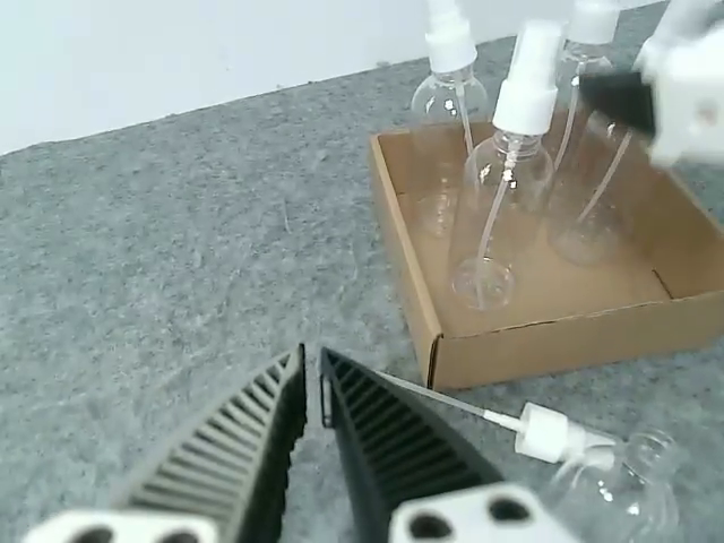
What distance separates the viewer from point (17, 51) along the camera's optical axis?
0.333 m

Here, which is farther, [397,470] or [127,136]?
[127,136]

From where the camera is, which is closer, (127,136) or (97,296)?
(97,296)

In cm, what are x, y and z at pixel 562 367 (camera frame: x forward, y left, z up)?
(22.7, -8.9, -4.0)

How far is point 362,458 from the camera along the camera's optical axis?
9.0 centimetres

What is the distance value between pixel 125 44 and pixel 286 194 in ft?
0.534

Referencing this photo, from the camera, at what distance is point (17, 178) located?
1.117 feet

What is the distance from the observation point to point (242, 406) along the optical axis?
0.101m

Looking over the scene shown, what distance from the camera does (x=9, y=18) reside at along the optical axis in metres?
0.318

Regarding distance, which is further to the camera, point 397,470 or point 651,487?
point 651,487

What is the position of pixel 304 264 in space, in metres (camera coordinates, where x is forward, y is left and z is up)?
(0.277, 0.031, 0.007)

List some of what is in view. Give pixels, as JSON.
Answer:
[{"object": "clear bottle", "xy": [617, 491]}]

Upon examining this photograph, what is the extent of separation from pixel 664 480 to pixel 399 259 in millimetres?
139

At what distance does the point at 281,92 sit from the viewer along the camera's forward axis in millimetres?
382

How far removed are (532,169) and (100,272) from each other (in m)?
0.232

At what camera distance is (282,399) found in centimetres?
10.4

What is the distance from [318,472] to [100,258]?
0.179m

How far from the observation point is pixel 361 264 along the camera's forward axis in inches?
10.80
